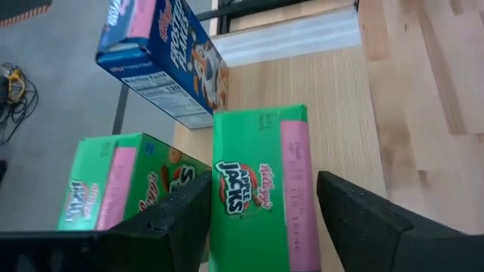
The gripper, to aim squarely at the blue cereal box at pixel [159, 54], must move in the image up.
Moving straight along its axis, the tool tip reaches the level of the blue cereal box at pixel [159, 54] after 0.064 m.
The gap from the gripper tips to the small green cardboard cereal box at pixel [262, 227] is around 0.024 m.
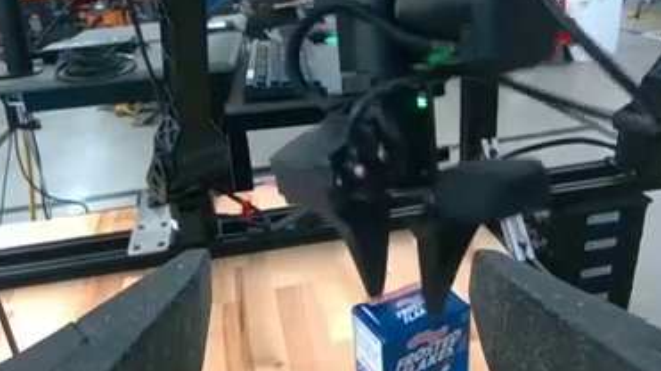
The gripper, to aim squarely at the blue cereal box at pixel [414, 343], must move in the image down.
Moving straight along its axis, the tool tip reaches the level of the blue cereal box at pixel [414, 343] after 0.226 m.
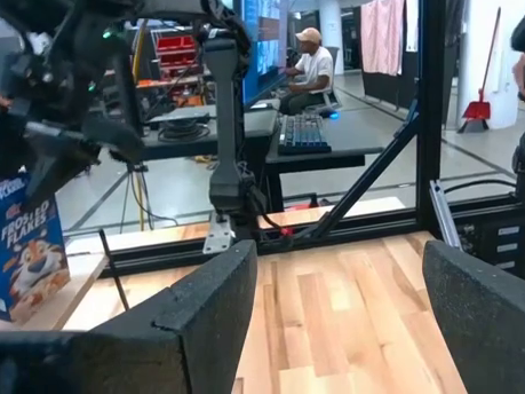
Moving straight along its axis, the tool tip reaches the level of the blue cereal box at pixel [8, 239] after 0.197 m.
